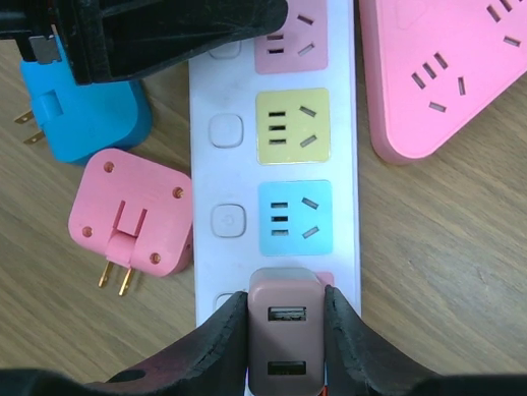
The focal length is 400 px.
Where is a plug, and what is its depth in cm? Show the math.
Location: (89, 119)
Endpoints: (24, 81), (139, 143)
Span in the image = sqrt((139 - 24)**2 + (143 - 81)**2) = 131 px
Actual span ~ 6.7 cm
Depth = focal length * actual span / span in the image = 400 * 6.7 / 131 = 20.5 cm
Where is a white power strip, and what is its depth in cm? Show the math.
Location: (242, 112)
Endpoints: (192, 163), (356, 159)
Span in the image = sqrt((356 - 192)**2 + (163 - 159)**2) = 164 px
Actual span ~ 7.2 cm
Depth = focal length * actual span / span in the image = 400 * 7.2 / 164 = 17.6 cm
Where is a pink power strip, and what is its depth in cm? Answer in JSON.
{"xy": [441, 58], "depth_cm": 16.8}
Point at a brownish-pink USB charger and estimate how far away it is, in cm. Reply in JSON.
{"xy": [285, 295], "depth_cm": 12.8}
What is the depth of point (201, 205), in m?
0.18
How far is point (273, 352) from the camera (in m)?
0.13
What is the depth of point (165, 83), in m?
0.22
